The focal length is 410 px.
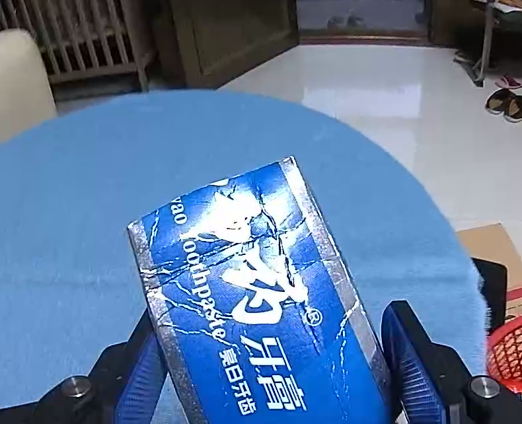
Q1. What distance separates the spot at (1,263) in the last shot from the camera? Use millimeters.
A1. The photo places the spot at (1,263) in the last shot at a depth of 465 mm.

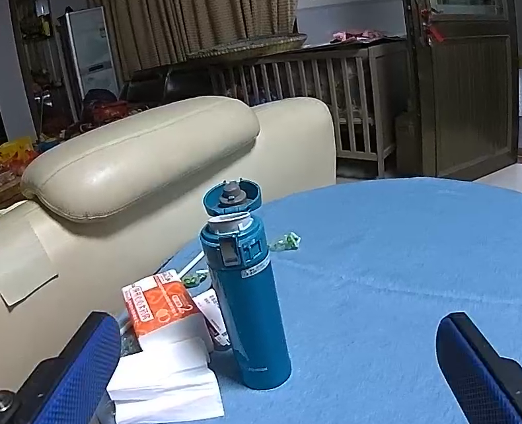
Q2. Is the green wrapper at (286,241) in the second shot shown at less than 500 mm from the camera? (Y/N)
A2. N

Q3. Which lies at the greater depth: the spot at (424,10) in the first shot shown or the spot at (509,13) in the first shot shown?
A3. Of the two, the spot at (424,10) in the first shot shown and the spot at (509,13) in the first shot shown, the farther is the spot at (424,10) in the first shot shown.

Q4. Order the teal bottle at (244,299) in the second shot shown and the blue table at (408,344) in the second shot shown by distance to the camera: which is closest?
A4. In the depth comparison of the teal bottle at (244,299) in the second shot shown and the blue table at (408,344) in the second shot shown, the closer one is the teal bottle.

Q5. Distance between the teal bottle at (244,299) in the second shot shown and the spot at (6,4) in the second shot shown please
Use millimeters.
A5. The estimated distance from the spot at (6,4) in the second shot shown to the teal bottle at (244,299) in the second shot shown is 4657 mm.

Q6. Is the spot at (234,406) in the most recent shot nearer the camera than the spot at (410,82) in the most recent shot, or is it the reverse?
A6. Of the spot at (234,406) in the most recent shot and the spot at (410,82) in the most recent shot, nearest the camera position is the spot at (234,406) in the most recent shot.

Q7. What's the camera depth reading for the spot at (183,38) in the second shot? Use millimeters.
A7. The spot at (183,38) in the second shot appears at a camera distance of 3344 mm.

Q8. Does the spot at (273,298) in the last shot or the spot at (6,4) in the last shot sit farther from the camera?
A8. Of the spot at (273,298) in the last shot and the spot at (6,4) in the last shot, the one sitting further away is the spot at (6,4) in the last shot.

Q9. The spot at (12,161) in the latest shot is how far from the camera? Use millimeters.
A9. Measured from the camera, the spot at (12,161) in the latest shot is 2603 mm away.

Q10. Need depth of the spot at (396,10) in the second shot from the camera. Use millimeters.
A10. The spot at (396,10) in the second shot has a depth from the camera of 2497 mm.

